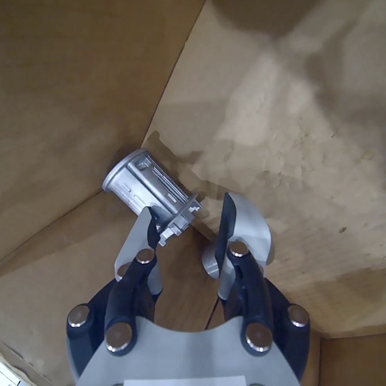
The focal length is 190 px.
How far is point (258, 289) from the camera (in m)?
0.072
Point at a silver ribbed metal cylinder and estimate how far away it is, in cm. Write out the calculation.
Position in the image: (149, 186)
Edges: (135, 213), (169, 177)
Apparent span = √((169 - 135)² + (213 - 177)²) = 50 px
Physical span ≈ 3.6 cm
Distance = focal length · physical span / apparent span = 190 · 3.6 / 50 = 13.7 cm
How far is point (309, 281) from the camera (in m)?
0.168
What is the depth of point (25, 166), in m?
0.079
